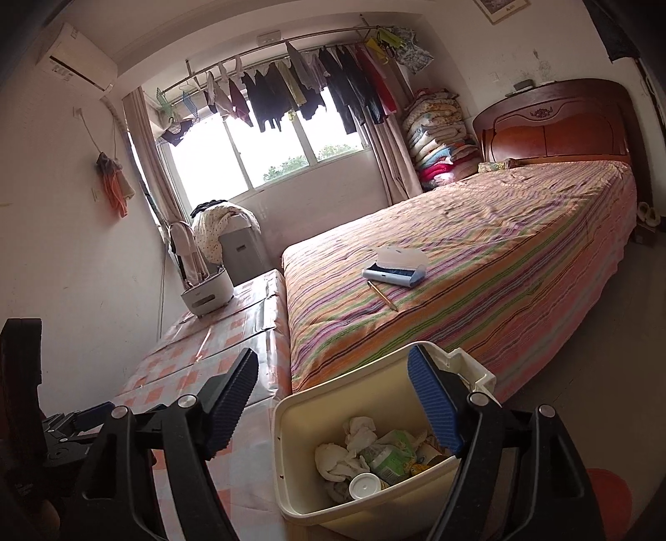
Compare the cream trash bin at x=300, y=470 with point x=504, y=389: which one is closer to the camera?
The cream trash bin at x=300, y=470 is in front.

i need the depth for point x=292, y=95
(in centimetres)
Around 186.7 centimetres.

between point x=401, y=430 and point x=435, y=170 which is further from camera
Point x=435, y=170 is deeper.

Compared with point x=451, y=282, is point x=329, y=93 farther from the camera?
yes

quick q: point x=469, y=228 under 50 centimetres from the cam?
no

